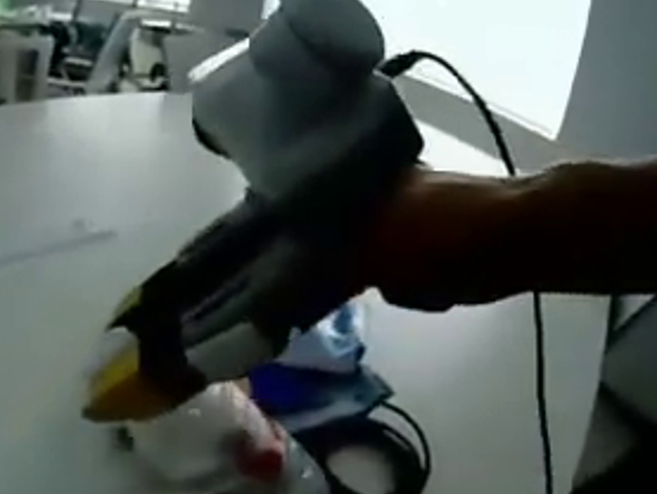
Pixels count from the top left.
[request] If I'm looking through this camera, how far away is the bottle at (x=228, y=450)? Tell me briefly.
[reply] Estimated at 9.2 inches.
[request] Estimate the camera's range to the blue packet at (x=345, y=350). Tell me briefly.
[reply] Looks like 16.0 inches.
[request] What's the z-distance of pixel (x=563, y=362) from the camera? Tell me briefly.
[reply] Looks like 23.7 inches.
